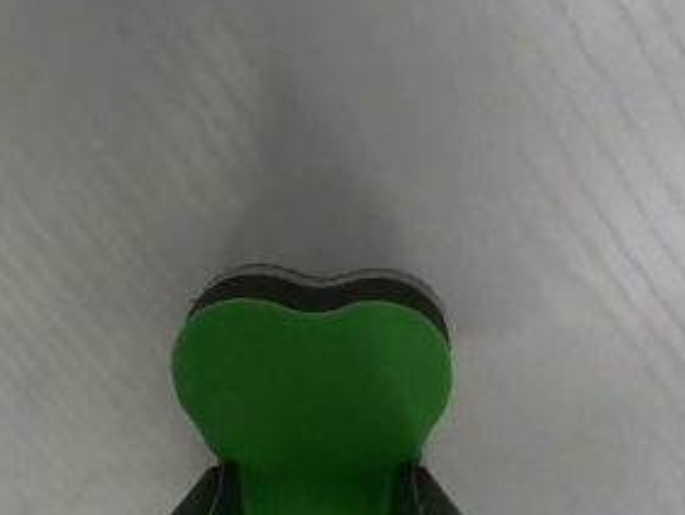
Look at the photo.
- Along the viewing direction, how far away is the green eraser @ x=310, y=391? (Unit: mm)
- 141mm
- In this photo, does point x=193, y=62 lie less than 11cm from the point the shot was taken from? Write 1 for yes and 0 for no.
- 0
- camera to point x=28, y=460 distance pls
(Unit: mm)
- 186mm
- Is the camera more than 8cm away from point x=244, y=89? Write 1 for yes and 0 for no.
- 1
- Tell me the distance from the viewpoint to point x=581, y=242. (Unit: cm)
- 16.1cm
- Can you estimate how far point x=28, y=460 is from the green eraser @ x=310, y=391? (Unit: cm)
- 7.6cm
